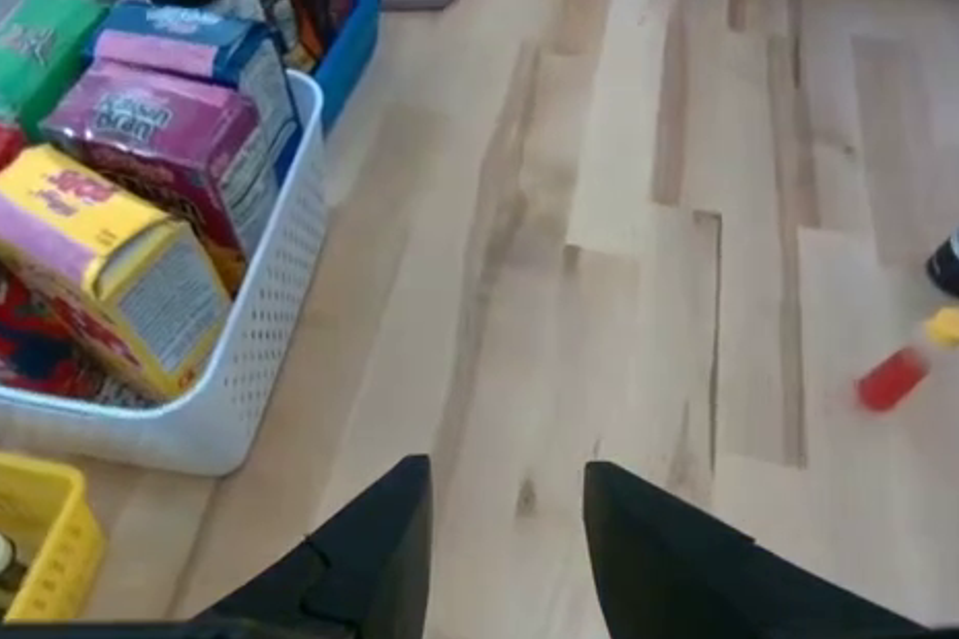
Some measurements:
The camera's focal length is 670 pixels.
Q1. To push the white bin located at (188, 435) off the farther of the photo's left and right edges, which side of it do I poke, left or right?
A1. left

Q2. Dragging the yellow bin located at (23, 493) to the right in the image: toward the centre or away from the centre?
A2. toward the centre

